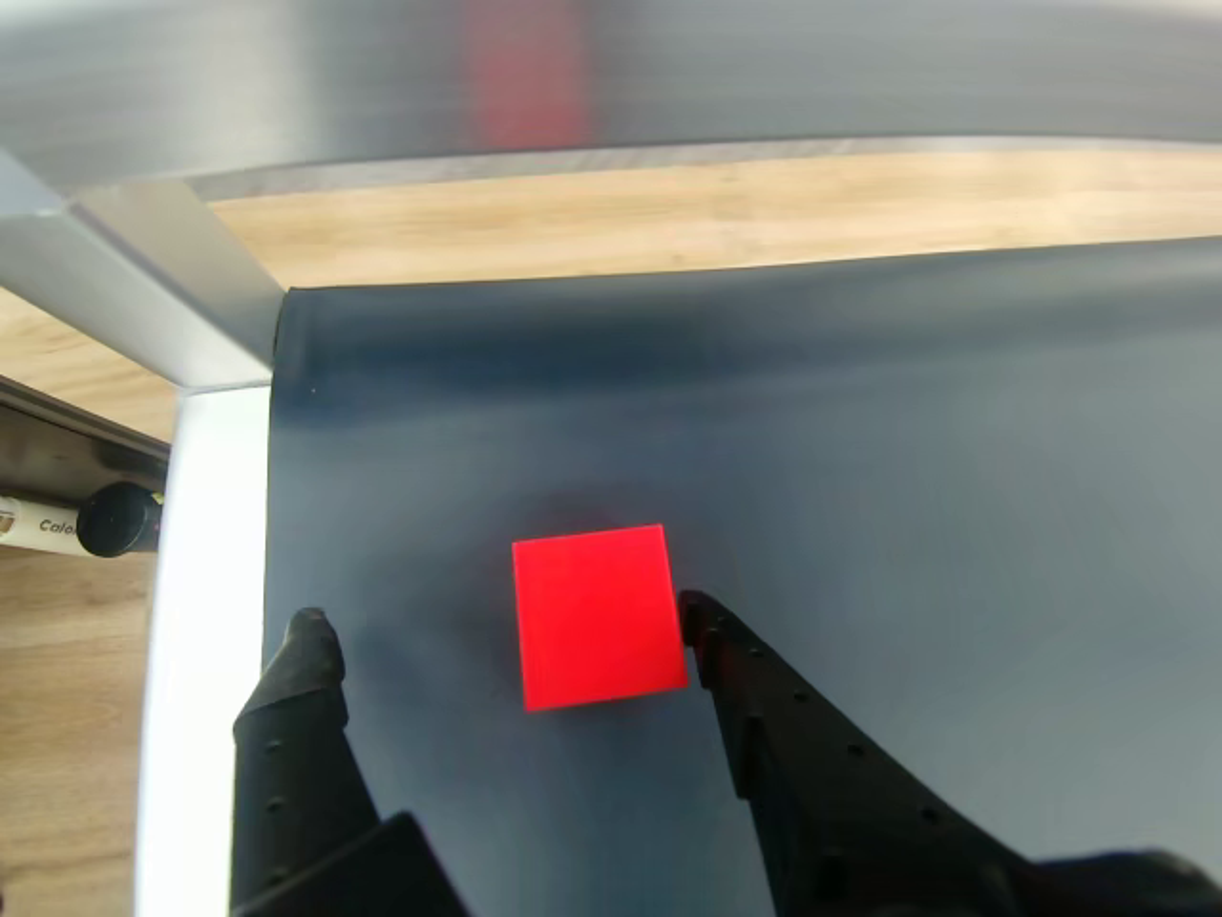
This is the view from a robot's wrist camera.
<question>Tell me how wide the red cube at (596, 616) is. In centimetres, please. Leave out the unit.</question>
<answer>3.0</answer>
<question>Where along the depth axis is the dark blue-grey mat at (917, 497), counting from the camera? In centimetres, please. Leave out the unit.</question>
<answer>13.0</answer>
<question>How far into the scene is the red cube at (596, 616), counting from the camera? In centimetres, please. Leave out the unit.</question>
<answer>8.8</answer>
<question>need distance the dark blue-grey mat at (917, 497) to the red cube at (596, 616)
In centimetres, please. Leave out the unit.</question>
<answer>10.0</answer>
